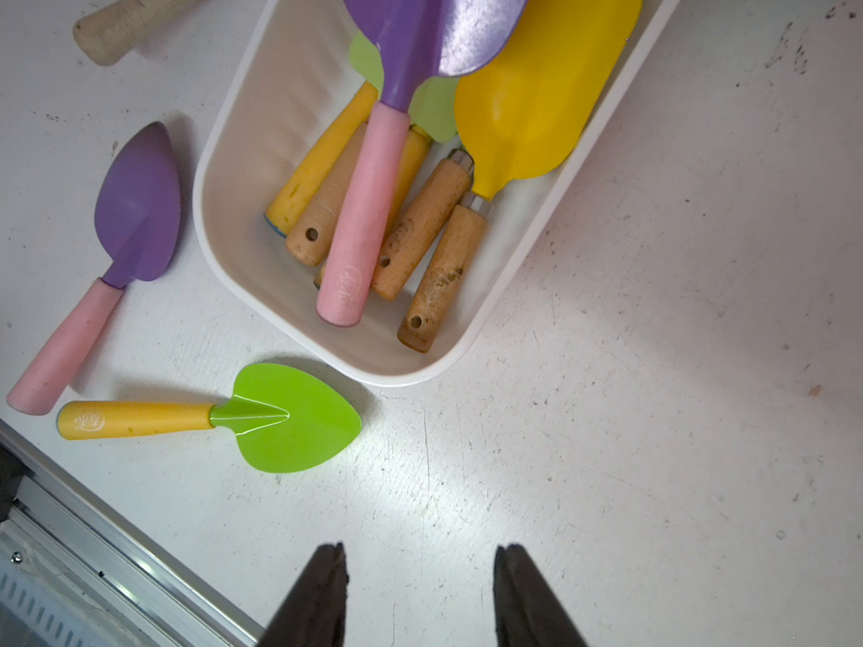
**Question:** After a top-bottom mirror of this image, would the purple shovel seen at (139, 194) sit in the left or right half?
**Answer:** left

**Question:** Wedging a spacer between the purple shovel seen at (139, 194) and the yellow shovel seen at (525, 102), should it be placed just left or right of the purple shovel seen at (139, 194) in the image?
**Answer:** right

